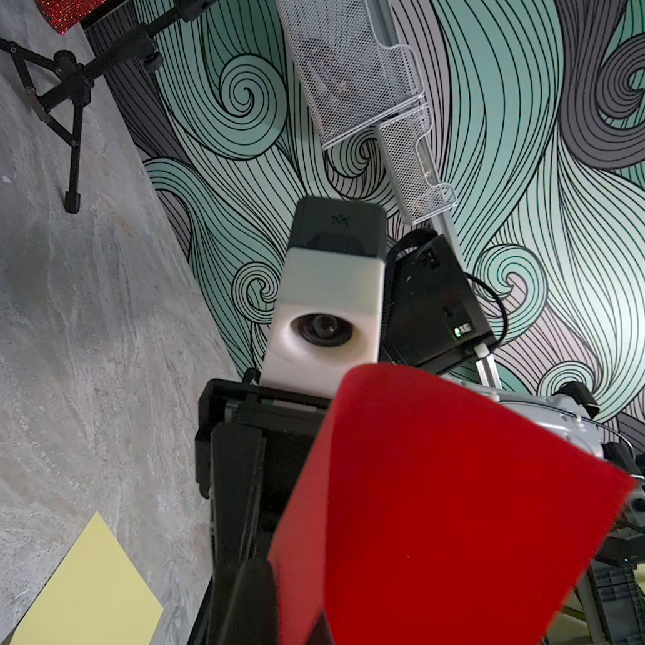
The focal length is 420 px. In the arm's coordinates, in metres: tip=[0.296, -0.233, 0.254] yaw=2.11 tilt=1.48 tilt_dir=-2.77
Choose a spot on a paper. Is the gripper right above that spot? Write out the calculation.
Paper: at (84, 633)
Going straight down, the gripper lands: left of the picture
Gap right in the picture ≈ 0.167 m
Gap up in the picture ≈ 0.085 m
Picture right, in the arm's axes = (cos(yaw), sin(yaw)) = (cos(2.11), sin(2.11)) = (-0.513, 0.858)
Picture up, in the arm's axes = (-sin(yaw), cos(yaw)) = (-0.858, -0.513)
Move = gap right × picture right + gap up × picture up = 0.167 × (-0.513, 0.858) + 0.085 × (-0.858, -0.513) = (-0.159, 0.100) m
New position = tip + move = (0.296, -0.233) + (-0.159, 0.100) = (0.137, -0.133) m
Distance to move = √((-0.159)² + 0.100²) = 0.188 m
Lined up (within 0.02 m)? 0.188 ≥ 0.02, so no
